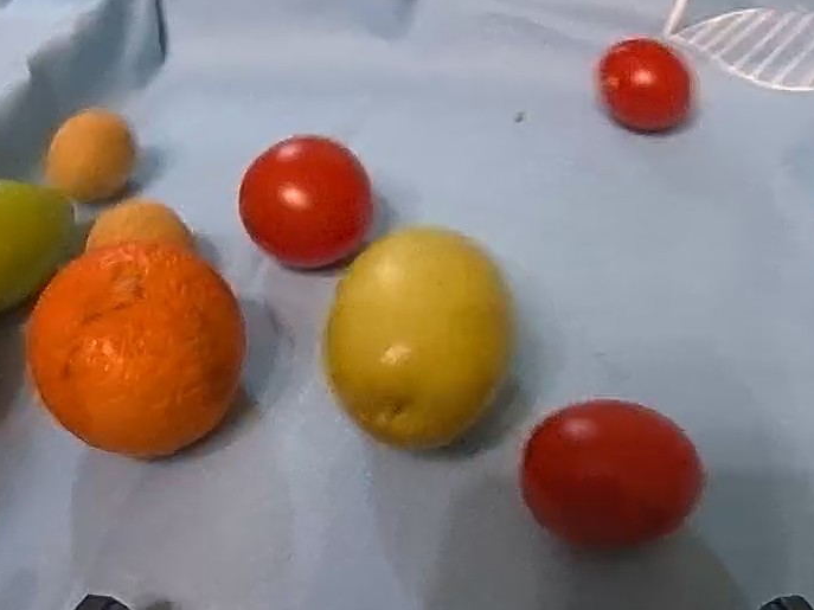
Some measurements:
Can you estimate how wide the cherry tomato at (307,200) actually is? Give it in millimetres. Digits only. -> 30
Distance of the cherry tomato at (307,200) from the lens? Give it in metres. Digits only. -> 0.153
